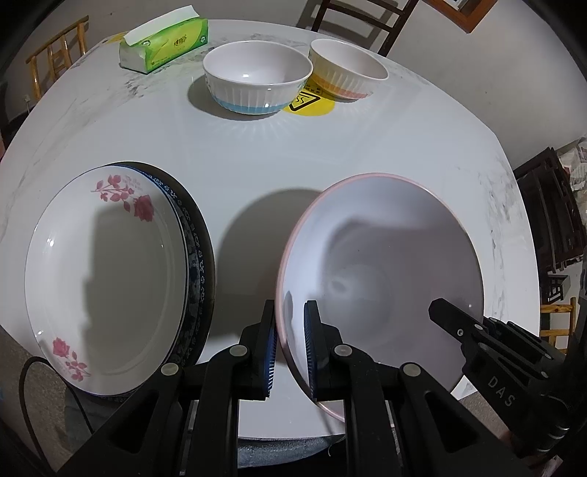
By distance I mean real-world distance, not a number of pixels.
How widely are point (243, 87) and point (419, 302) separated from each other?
0.787 ft

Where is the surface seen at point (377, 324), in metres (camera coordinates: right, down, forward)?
(0.071, 0.063, 0.172)

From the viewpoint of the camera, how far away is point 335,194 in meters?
0.12

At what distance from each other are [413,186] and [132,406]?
0.19 m

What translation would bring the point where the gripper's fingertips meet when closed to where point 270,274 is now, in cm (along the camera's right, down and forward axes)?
(-1.7, -1.5, 4.7)

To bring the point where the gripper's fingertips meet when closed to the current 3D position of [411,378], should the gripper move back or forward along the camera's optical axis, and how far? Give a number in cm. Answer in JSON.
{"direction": "back", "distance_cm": 7.1}

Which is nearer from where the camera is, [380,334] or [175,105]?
[380,334]

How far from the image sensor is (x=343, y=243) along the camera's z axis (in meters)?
0.17

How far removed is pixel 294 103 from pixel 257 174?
125 mm

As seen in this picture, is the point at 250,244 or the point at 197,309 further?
the point at 250,244

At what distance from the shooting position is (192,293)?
4.91 inches

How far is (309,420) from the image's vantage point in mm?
151

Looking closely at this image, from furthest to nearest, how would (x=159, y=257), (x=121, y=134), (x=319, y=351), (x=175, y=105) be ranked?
(x=175, y=105), (x=121, y=134), (x=159, y=257), (x=319, y=351)

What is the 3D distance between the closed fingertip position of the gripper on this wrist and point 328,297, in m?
0.05

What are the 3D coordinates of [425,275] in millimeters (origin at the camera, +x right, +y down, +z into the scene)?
(111, 22, 164)

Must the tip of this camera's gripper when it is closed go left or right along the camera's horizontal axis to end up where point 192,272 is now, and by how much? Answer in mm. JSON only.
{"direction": "left", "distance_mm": 61}

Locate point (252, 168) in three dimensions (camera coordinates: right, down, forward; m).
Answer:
(-0.038, -0.076, 0.200)

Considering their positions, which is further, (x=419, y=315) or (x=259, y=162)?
(x=259, y=162)

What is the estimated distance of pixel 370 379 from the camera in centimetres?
6.0

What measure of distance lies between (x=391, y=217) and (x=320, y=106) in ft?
0.62

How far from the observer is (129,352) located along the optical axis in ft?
0.43

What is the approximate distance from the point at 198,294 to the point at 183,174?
0.12 metres

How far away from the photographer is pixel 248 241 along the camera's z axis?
0.594 feet

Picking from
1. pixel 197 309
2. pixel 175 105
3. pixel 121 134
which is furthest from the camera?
pixel 175 105

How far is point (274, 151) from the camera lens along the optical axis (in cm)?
21.1

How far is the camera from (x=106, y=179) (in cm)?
13.1

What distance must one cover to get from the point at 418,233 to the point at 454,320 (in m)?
0.07
